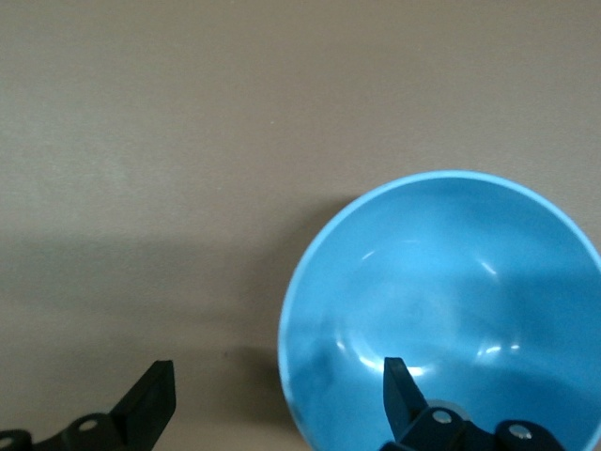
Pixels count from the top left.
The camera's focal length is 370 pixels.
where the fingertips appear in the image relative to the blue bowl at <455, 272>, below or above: Below.
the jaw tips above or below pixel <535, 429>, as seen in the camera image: Above.
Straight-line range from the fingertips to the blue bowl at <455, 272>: 9.7 centimetres.
